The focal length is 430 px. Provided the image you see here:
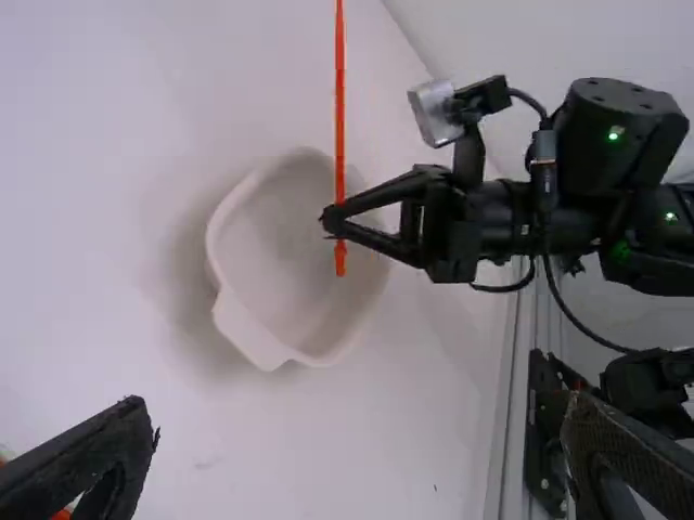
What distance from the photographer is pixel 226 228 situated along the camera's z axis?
31.6 cm

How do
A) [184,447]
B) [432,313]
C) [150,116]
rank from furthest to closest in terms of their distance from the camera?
[432,313], [150,116], [184,447]

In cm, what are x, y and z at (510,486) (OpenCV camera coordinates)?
(16.3, 23.6, 44.4)

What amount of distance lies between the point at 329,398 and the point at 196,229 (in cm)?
16.8

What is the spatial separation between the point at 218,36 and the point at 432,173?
0.27 meters

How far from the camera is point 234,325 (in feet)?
0.85

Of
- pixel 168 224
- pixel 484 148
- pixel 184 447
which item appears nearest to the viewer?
pixel 184 447

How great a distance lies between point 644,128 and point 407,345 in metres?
0.28

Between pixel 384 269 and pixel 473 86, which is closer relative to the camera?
pixel 473 86

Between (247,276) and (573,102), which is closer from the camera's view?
(573,102)

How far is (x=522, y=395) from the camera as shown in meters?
0.53

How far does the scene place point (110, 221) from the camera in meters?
0.27

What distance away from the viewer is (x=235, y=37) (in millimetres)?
436

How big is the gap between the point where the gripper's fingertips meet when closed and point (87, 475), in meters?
0.05

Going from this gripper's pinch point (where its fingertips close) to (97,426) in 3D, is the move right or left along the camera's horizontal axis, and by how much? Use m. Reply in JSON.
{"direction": "left", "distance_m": 0.048}

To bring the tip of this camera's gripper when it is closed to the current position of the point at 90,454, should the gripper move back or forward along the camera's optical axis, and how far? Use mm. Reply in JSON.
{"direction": "back", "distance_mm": 22}

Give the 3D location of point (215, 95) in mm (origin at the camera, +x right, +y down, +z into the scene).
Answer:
(-128, -153, 381)

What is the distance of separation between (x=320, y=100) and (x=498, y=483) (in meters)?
0.48

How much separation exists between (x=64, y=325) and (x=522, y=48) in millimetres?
859

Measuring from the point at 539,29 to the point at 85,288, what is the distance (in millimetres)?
845

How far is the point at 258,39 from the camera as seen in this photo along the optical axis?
1.521ft

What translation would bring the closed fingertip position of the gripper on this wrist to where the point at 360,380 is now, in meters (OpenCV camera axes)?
(0.003, 0.070, 0.282)

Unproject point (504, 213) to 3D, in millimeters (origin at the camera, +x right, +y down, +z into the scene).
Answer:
(104, -35, 297)

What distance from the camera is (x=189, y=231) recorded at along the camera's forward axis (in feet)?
1.01

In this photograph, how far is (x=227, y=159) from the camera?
14.29 inches

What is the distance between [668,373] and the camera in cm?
41.4

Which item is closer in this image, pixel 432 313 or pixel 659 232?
pixel 659 232
